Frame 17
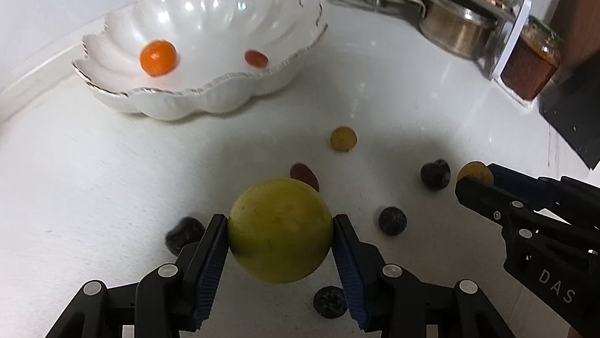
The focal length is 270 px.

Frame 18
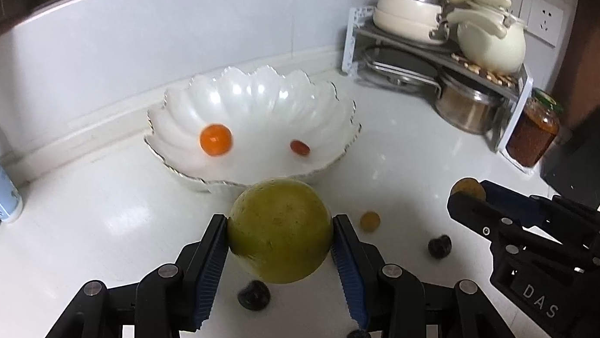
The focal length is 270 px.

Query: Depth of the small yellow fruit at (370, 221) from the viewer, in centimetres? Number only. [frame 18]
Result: 27.7
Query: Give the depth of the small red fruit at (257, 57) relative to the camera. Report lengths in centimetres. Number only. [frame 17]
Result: 29.0
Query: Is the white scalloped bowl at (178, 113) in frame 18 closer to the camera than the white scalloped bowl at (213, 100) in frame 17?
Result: No
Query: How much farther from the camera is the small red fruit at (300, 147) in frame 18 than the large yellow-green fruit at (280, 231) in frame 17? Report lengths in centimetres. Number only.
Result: 27.1
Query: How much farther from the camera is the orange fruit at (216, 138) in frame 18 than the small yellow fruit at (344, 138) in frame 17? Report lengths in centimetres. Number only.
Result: 12.5
